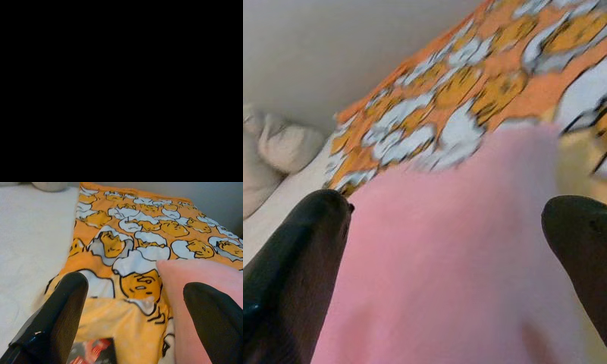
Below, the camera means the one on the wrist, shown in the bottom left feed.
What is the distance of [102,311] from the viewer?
0.911 ft

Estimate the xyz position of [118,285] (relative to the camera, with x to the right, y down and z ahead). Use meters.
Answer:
(-0.010, 0.028, 0.363)

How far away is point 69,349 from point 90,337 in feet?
0.640

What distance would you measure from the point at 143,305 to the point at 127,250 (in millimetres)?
232

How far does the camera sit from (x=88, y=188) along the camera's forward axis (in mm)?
920

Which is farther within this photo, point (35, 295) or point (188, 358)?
point (35, 295)

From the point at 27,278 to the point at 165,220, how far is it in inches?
25.22

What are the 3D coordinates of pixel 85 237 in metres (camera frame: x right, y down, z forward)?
(-0.127, -0.120, 0.513)

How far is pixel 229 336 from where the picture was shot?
0.209ft

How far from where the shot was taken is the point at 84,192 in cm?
86.7

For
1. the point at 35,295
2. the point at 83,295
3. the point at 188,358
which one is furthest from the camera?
the point at 35,295

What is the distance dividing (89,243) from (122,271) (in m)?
0.158

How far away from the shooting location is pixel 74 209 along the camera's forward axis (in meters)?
0.698

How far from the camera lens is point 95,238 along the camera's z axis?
50.1 cm

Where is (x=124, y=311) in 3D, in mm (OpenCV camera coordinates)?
(2, 70, 287)

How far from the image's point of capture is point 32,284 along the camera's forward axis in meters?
0.354

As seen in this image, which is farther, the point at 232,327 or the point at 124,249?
the point at 124,249

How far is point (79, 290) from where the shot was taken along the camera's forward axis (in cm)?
8.5

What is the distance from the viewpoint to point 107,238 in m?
0.493

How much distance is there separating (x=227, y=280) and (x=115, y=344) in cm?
20.8

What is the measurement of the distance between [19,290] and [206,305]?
37.4cm

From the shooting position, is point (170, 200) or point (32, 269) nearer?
point (32, 269)

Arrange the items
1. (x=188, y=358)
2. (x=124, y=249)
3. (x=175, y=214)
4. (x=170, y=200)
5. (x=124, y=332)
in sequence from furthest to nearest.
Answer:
1. (x=170, y=200)
2. (x=175, y=214)
3. (x=124, y=249)
4. (x=124, y=332)
5. (x=188, y=358)
